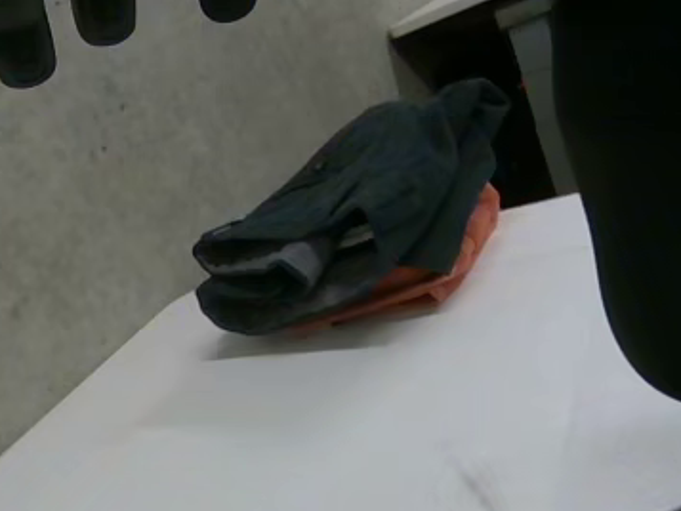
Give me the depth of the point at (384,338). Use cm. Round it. 60 centimetres.
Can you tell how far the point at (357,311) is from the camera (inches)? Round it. 25 inches or so.
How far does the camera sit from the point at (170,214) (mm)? Maybe 989 millimetres.
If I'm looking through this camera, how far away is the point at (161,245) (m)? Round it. Roughly 0.96 metres from the viewpoint.
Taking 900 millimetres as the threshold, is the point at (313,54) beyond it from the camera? yes
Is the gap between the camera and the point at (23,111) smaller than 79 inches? yes
